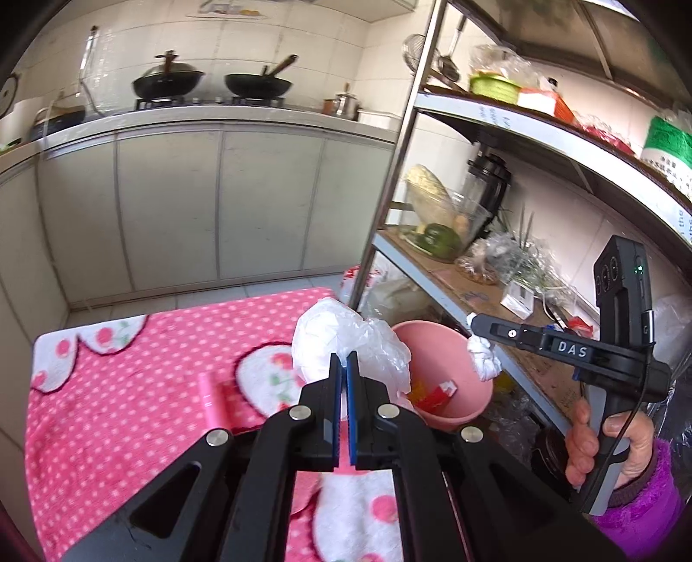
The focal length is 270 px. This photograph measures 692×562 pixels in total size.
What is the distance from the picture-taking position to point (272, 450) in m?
0.06

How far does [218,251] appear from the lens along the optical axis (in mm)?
996

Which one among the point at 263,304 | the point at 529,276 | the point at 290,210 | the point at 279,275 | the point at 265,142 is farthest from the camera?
the point at 279,275

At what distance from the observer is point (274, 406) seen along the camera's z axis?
27.8 centimetres

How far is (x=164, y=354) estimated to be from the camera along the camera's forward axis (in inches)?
11.09

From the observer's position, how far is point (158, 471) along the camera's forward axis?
0.17 m

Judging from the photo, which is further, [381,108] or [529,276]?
[381,108]

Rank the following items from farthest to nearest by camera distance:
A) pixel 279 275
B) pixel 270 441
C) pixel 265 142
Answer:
1. pixel 279 275
2. pixel 265 142
3. pixel 270 441

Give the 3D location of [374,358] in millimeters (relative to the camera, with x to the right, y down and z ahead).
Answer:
(15, 32, 128)

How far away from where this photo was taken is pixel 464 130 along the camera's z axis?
2.043ft

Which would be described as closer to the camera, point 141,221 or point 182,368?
point 182,368

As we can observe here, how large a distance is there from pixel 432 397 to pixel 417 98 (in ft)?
2.23

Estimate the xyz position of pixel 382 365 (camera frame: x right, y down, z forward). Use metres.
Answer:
(0.019, 0.036, 0.129)

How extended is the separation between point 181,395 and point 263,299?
194 millimetres

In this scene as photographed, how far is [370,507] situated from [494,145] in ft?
3.19

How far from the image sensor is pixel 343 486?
21.6 centimetres

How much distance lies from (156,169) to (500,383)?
1.28m

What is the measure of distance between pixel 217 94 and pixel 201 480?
5.100 ft

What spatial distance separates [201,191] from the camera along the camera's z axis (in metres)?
0.81

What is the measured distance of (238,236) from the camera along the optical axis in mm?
1007

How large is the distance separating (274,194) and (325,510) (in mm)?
1013

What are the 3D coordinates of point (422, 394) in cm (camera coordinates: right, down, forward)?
(18.4, 23.6, 57.6)
